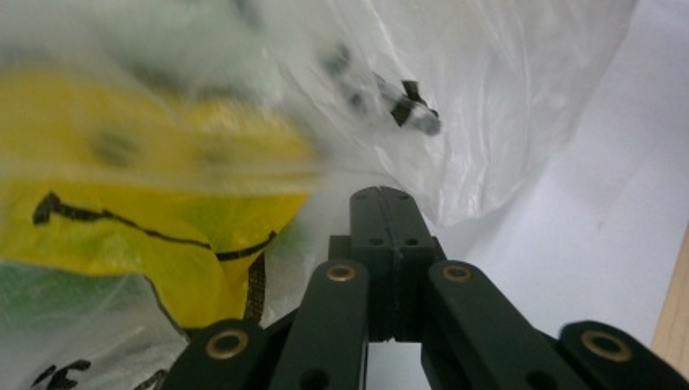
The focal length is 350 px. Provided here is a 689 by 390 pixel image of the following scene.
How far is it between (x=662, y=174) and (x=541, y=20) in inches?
4.93

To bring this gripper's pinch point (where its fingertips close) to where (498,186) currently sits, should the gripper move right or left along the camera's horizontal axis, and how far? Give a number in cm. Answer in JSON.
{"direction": "right", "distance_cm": 6.7}

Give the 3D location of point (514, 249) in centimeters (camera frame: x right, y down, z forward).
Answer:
(7.7, 2.4, 15.9)

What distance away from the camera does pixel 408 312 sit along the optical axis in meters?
0.077

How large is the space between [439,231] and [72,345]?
0.423 ft

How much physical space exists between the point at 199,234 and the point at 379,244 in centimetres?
6.1

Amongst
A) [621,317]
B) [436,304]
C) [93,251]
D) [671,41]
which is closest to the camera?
[436,304]

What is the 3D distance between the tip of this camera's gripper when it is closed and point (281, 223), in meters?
0.031

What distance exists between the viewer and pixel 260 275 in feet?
0.366

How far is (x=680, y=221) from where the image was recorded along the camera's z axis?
18.5cm

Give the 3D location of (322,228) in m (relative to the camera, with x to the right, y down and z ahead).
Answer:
(-0.008, 0.012, 0.124)

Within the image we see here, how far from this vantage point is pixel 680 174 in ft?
0.665

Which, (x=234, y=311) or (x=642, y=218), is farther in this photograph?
(x=642, y=218)

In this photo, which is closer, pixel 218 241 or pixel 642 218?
pixel 218 241

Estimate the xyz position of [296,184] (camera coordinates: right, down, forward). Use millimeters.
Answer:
(-18, -4, 131)

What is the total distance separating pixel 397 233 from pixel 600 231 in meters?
0.146

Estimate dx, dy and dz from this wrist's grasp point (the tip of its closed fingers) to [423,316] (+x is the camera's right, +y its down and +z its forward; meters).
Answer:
(0.008, 0.019, -0.037)

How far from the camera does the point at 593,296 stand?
15.4cm

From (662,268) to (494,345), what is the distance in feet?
0.572

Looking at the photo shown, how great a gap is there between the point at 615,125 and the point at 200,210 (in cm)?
23.9

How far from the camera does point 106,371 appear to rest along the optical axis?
91mm

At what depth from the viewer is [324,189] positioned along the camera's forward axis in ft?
0.438

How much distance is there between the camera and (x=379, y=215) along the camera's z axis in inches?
3.56

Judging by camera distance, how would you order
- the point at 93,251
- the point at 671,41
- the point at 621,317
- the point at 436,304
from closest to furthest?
the point at 436,304 → the point at 93,251 → the point at 621,317 → the point at 671,41

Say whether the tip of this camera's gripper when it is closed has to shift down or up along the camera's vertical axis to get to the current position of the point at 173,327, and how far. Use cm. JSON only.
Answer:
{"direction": "down", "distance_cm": 2.9}

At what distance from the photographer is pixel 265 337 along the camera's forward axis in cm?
5.8
